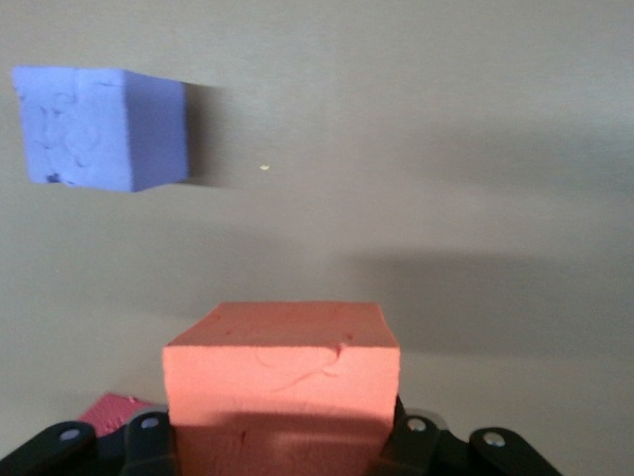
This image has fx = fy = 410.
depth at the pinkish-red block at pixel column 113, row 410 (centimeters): 31.1
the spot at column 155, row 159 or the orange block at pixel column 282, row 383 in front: orange block at pixel column 282, row 383
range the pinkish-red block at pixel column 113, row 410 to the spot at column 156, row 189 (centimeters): 17.6
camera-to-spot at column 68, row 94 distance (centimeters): 20.0
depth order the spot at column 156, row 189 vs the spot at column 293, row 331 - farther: spot at column 156, row 189
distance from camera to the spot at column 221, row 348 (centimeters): 10.3
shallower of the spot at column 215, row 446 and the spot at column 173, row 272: spot at column 215, row 446
